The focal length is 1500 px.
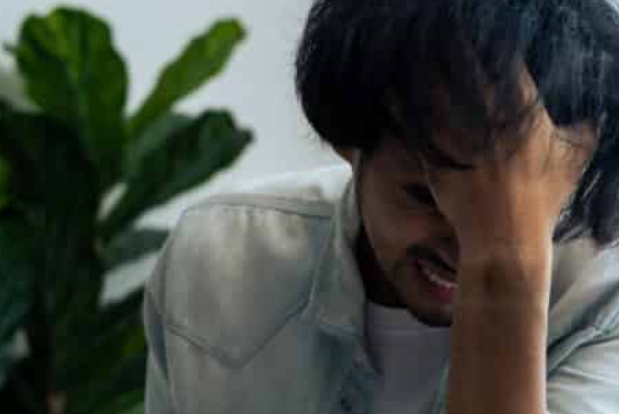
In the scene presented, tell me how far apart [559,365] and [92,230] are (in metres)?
1.68

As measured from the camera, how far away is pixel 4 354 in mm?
2496

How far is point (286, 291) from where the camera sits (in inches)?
43.5

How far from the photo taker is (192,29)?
303 cm

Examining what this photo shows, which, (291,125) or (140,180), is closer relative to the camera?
(140,180)

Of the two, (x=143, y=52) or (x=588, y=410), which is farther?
(x=143, y=52)

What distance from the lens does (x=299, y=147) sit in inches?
125

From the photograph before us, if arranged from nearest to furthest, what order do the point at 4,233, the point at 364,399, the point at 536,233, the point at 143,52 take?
the point at 536,233, the point at 364,399, the point at 4,233, the point at 143,52

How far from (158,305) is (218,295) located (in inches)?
2.4

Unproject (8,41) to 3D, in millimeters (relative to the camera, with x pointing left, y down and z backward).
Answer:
(557, -304, -2803)

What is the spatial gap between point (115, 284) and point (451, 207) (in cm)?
197

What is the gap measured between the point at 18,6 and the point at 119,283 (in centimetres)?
54

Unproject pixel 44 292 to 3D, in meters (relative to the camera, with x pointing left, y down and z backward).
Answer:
(0.45, 0.15, -2.57)

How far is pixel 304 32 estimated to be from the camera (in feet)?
3.43

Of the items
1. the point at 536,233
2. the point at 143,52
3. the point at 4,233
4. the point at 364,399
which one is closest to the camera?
the point at 536,233

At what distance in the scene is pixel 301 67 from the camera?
3.41 ft

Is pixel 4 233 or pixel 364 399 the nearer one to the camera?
pixel 364 399

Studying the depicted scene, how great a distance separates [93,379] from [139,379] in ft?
0.27

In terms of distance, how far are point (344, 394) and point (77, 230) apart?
1.62 meters

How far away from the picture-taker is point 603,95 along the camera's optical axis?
0.93m

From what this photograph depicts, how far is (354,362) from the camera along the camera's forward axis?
104cm

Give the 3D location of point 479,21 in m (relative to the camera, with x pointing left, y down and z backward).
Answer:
(-0.10, -0.11, -0.88)

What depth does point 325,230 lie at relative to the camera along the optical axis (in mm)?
1132
